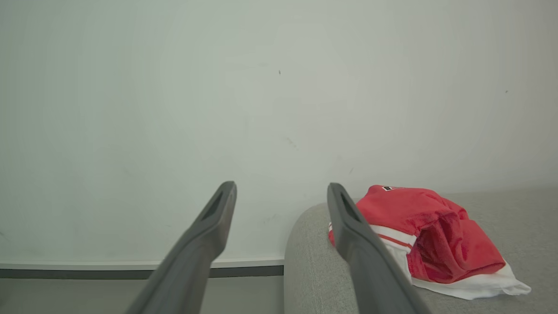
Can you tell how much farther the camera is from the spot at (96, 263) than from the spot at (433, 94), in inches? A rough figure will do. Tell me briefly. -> Roughly 6 inches farther from the camera.
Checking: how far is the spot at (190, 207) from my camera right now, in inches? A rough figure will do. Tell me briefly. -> Maybe 25 inches.
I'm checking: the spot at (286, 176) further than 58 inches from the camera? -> No.
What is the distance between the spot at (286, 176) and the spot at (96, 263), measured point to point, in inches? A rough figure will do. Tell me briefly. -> Best guess: 26 inches.
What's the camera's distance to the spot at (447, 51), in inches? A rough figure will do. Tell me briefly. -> That's 21 inches.
